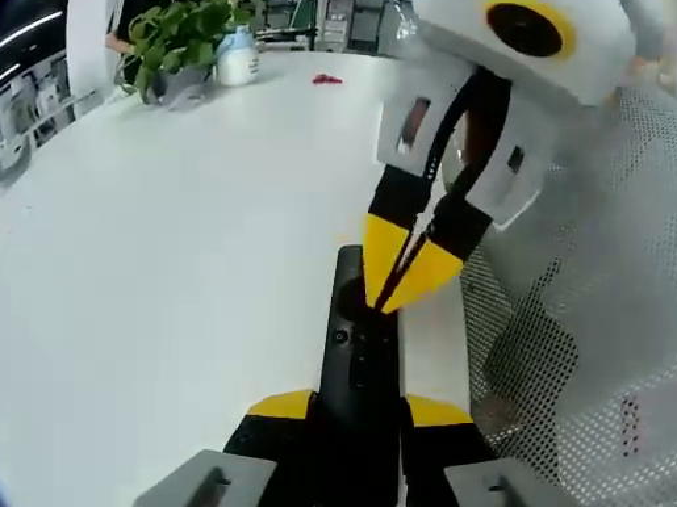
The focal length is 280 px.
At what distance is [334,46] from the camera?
4.72 m

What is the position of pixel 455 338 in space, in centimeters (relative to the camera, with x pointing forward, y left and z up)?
(15.3, -7.0, -5.2)

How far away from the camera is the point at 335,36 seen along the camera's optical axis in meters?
4.62

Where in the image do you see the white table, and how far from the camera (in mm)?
(162, 273), 171 mm

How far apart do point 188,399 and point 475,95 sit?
204mm

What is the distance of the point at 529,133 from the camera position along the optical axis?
0.09 metres

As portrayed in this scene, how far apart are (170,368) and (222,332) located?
40 mm

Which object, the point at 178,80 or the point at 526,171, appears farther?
the point at 178,80

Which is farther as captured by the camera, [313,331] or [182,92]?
[182,92]

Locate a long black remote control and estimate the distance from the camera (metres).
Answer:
(358, 359), 0.125 metres

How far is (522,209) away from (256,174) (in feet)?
0.78

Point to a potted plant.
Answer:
(183, 37)

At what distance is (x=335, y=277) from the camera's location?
0.17 m

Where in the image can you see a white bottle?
(238, 57)

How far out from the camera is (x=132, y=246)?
187mm

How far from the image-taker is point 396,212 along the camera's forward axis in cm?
11.7

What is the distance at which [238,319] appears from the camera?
6.07 inches

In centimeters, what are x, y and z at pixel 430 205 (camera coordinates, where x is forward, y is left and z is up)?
(24.6, -8.5, 4.5)

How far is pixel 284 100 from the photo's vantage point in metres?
0.46

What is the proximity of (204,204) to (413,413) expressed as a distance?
0.23m

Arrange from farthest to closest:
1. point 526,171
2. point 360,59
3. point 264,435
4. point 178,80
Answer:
point 360,59 → point 178,80 → point 526,171 → point 264,435
